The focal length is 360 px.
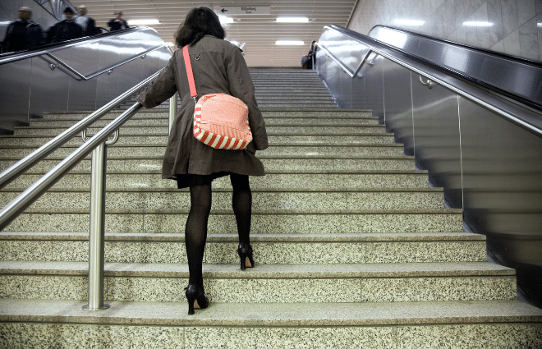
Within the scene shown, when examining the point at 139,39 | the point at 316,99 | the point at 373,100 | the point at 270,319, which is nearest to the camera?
the point at 270,319

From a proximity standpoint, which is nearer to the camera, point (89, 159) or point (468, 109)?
point (468, 109)

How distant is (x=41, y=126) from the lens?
12.8ft

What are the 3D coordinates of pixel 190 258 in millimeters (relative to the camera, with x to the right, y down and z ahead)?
(-348, 364, 1554)

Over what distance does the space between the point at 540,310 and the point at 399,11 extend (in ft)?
20.0

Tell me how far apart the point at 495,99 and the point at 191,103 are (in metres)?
1.49

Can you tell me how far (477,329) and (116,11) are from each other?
41.6 ft

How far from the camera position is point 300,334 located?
1.55 m

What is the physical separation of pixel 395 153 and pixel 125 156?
8.19ft

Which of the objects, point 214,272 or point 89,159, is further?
point 89,159

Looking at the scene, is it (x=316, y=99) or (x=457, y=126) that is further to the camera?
(x=316, y=99)

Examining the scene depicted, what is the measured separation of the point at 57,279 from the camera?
1.81 m

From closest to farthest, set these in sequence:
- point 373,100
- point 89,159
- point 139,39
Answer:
point 89,159
point 373,100
point 139,39

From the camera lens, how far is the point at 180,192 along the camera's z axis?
2.57 meters

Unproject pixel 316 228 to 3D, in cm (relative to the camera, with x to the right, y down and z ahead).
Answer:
(30, 36, 236)

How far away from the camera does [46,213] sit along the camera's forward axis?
7.64 feet

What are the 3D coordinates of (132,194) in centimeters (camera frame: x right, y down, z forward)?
(-99, 14, 256)

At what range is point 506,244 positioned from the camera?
2.04 m

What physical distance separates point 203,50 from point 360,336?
149 cm

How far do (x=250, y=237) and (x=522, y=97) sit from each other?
1.55 meters

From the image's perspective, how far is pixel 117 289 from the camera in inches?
71.2

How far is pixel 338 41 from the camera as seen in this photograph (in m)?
6.37

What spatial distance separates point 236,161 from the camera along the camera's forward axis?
1643mm
